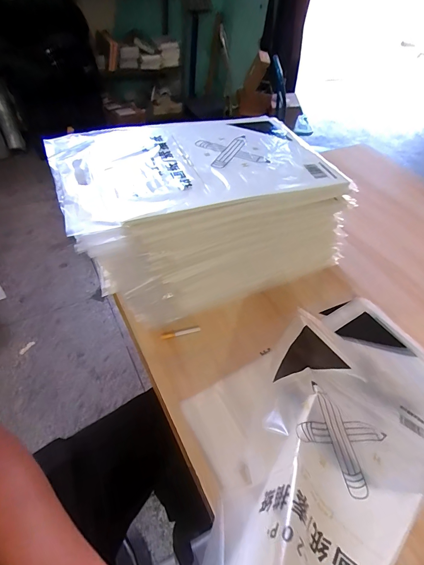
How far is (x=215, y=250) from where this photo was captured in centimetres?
54.3

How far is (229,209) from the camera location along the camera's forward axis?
1.652ft

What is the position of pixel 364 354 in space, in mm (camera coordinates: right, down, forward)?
(313, 147, 637)

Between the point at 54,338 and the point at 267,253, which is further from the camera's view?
the point at 54,338

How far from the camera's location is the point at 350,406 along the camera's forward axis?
45.6 cm

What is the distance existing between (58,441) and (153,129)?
619mm

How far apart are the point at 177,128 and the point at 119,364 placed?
3.438 ft

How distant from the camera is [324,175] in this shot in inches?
22.93

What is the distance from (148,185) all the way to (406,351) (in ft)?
2.014

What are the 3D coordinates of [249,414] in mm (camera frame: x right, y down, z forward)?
(56, 201, 473)

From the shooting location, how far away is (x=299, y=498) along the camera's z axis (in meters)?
0.327

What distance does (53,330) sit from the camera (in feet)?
4.861

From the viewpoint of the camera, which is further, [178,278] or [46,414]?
[46,414]

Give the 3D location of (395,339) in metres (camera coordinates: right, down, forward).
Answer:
(0.395, 0.123, 0.667)

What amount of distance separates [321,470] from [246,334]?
31.2 cm

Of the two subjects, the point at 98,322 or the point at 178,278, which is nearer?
the point at 178,278

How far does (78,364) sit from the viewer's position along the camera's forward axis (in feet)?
4.519

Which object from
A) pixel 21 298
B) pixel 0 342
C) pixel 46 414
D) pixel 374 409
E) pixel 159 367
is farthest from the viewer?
pixel 21 298

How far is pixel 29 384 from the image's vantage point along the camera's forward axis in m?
1.298

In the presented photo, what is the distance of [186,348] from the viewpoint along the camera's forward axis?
24.36 inches

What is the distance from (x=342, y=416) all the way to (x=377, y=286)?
0.425 m

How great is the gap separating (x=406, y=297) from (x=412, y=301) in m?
0.014

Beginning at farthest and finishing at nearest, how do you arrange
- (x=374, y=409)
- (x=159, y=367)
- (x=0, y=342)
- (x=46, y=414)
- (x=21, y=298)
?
(x=21, y=298), (x=0, y=342), (x=46, y=414), (x=159, y=367), (x=374, y=409)
